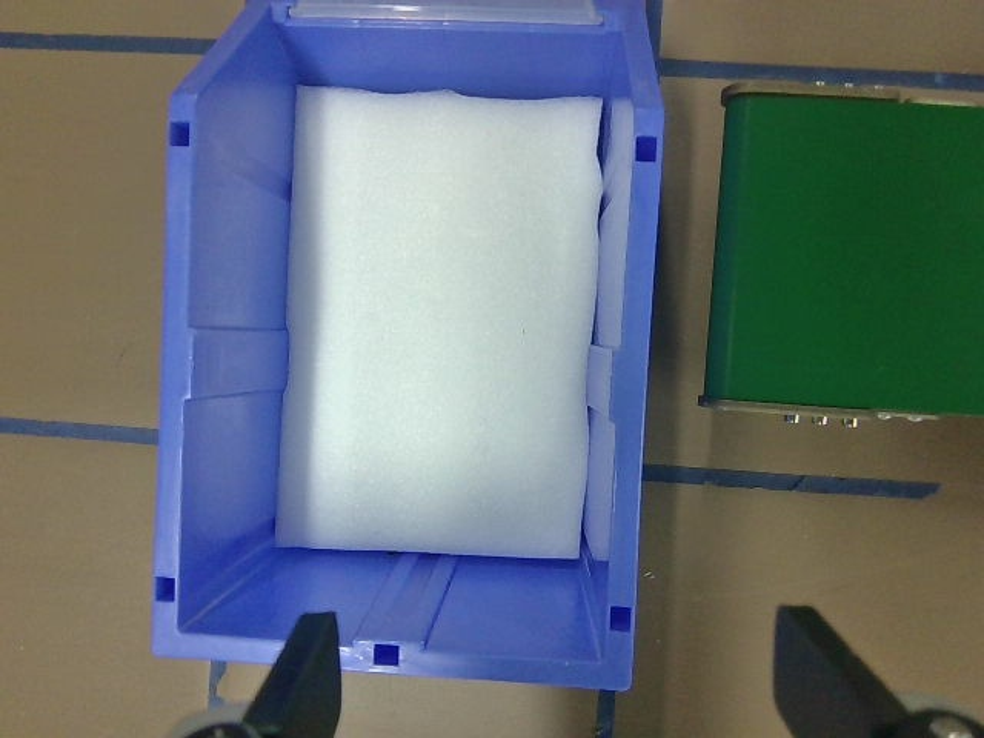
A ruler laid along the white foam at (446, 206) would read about 24.7 cm.
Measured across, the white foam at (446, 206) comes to 16.4 cm.
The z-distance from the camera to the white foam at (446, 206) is 38.2 cm.
